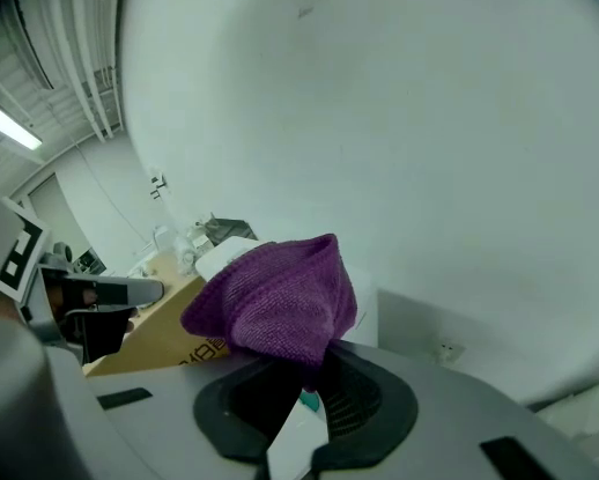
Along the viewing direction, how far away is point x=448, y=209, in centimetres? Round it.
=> 17 centimetres
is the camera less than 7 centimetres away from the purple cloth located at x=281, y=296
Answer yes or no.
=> no
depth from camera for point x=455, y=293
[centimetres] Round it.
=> 21 centimetres
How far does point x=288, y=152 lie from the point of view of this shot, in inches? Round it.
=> 12 inches
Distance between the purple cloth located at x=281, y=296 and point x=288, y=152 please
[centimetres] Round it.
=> 29 centimetres
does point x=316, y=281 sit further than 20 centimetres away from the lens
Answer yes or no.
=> no
